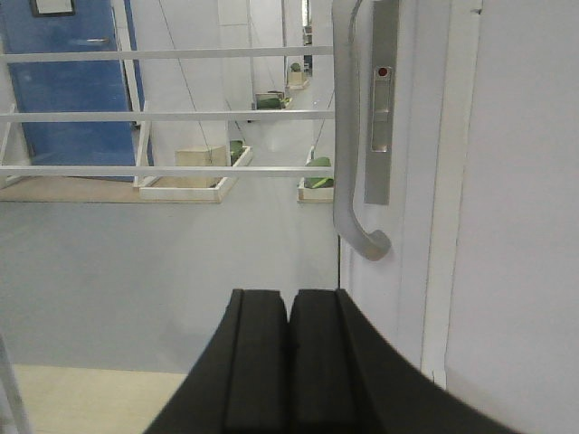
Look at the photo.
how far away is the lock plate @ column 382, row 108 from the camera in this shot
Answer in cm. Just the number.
47.6
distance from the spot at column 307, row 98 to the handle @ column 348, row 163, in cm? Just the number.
10.1
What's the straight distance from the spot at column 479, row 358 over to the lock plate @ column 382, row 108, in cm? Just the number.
34.8
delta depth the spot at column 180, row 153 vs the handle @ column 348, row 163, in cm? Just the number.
8.8
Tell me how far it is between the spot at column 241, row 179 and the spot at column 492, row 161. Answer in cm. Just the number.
28.5
